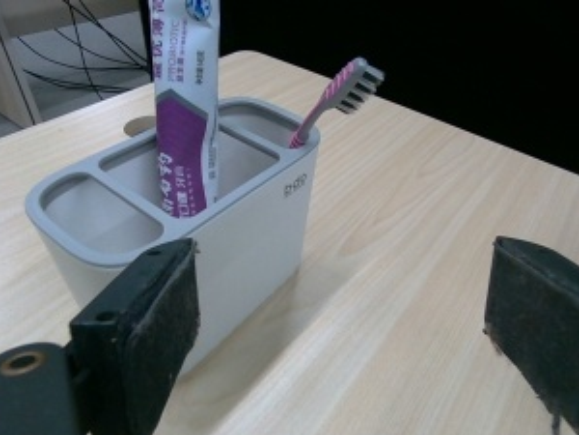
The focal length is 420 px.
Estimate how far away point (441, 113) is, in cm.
97.4
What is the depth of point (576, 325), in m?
0.071
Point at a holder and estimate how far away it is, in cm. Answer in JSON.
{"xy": [240, 232], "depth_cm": 21.4}
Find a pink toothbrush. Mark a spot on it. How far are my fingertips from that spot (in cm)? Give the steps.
Where the fingertips would meet: pixel (346, 260), depth ≈ 11.4 cm
Pink toothbrush: pixel (332, 103), depth ≈ 20.2 cm
Ahead = object depth − fingertip depth = 20.2 − 11.4 = 8.8 cm
Right of the fingertips ≈ 0.1 cm
Down from the fingertips ≈ -7.0 cm
Total distance = √(ahead² + right² + down²) = √(8.8² + 0.1² + (-7.0)²) = 11.2 cm
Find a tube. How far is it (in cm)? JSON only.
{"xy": [184, 116], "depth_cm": 21.9}
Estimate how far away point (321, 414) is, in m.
0.240
